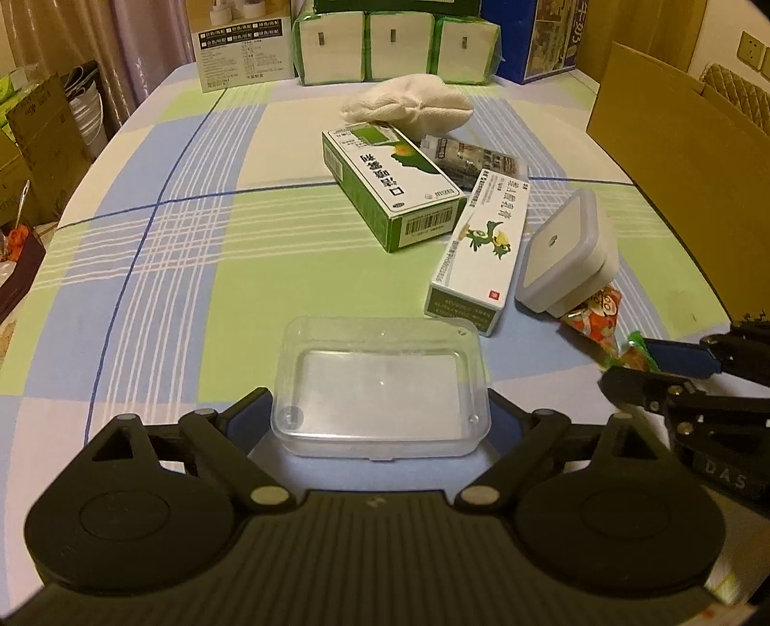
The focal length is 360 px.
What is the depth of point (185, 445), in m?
0.08
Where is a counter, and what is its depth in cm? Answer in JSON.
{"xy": [193, 270], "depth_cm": 21.0}
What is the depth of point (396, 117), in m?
0.25
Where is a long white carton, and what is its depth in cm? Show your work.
Pixel: (473, 255)
Edges: (451, 236), (516, 260)
Size in pixels = sqrt((516 - 451)^2 + (260 - 236)^2) = 69 px
Real size ≈ 3.8 cm
Depth = focal length * real size / size in pixels = 360 * 3.8 / 69 = 19.8 cm
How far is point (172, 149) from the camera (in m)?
0.30
